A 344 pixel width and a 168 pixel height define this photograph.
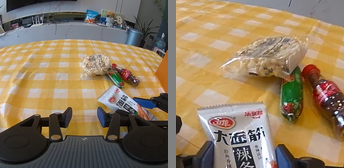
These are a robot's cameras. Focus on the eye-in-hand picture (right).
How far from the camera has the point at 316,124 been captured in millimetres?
205

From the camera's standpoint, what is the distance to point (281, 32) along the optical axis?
0.376 meters

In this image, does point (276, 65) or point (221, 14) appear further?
point (221, 14)

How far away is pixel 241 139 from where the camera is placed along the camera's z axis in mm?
139

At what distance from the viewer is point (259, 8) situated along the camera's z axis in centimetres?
49.5

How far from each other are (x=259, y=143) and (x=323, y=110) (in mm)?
97

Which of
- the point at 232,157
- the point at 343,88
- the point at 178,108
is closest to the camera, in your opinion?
the point at 232,157

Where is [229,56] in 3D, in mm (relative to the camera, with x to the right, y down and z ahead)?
(-43, -39, 296)

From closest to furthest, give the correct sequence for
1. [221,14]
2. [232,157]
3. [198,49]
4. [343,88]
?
[232,157]
[343,88]
[198,49]
[221,14]

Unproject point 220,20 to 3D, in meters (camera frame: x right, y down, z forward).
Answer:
(-0.078, -0.130, 0.410)

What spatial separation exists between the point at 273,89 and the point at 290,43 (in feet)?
0.207

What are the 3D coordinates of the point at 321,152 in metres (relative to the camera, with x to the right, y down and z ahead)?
(0.057, 0.061, 0.179)

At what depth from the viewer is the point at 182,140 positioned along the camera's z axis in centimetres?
17.5

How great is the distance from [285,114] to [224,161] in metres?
0.087

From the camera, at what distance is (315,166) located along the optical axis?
0.282 feet

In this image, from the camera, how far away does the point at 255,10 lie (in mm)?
473

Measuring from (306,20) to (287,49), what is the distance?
251 millimetres

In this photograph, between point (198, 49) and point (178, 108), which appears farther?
point (198, 49)

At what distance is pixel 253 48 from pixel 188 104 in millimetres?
107

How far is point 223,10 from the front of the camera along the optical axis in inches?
18.41

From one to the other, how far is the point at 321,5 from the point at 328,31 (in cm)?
105.7

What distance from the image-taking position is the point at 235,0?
61.31 inches
